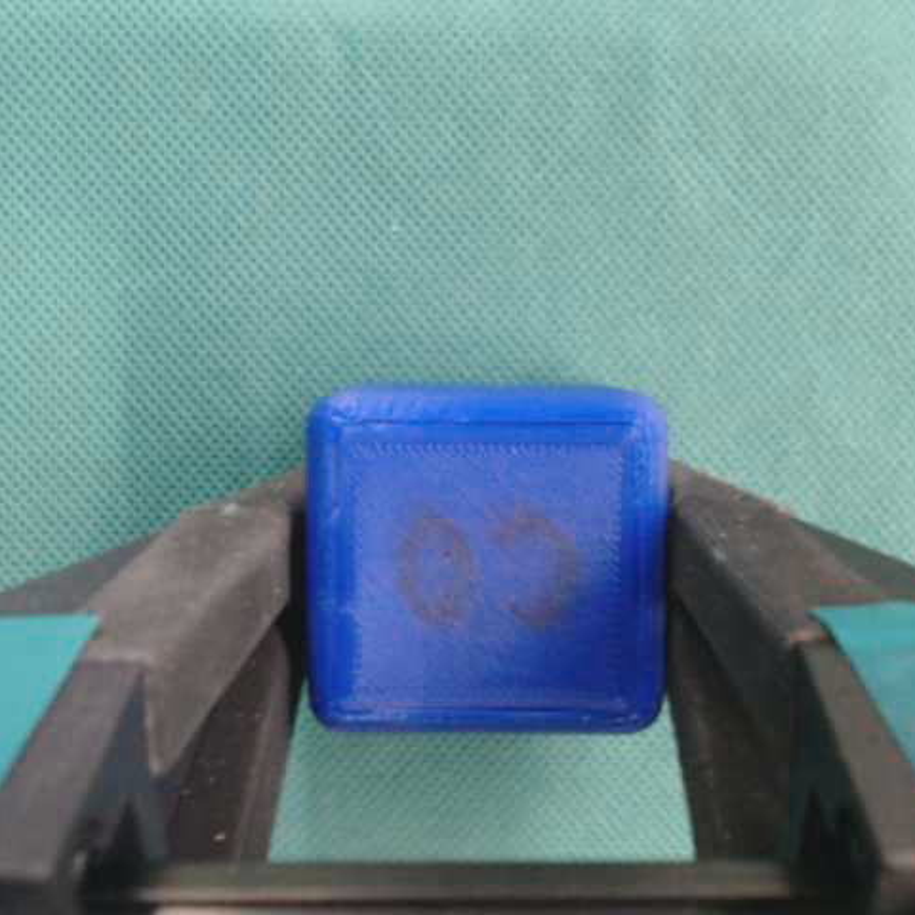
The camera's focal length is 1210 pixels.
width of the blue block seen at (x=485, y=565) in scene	3.8 cm
